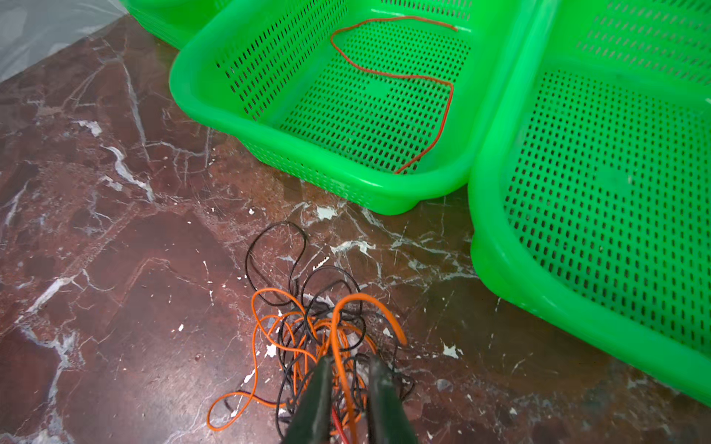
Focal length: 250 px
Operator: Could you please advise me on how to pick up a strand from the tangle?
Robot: Grip a loose end and pull gently.
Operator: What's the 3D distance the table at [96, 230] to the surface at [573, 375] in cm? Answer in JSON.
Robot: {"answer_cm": 44.8}
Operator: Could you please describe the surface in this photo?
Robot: It is a glossy, reddish-brown surface with pale, marble-like veins.
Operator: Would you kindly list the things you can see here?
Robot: I can see green plastic baskets, a red wire, a tangle of orange and black wires, and the dark tips of a gripper.
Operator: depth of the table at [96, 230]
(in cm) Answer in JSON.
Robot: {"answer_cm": 26.3}
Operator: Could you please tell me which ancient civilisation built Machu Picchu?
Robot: Machu Picchu was built by the Inca civilisation.
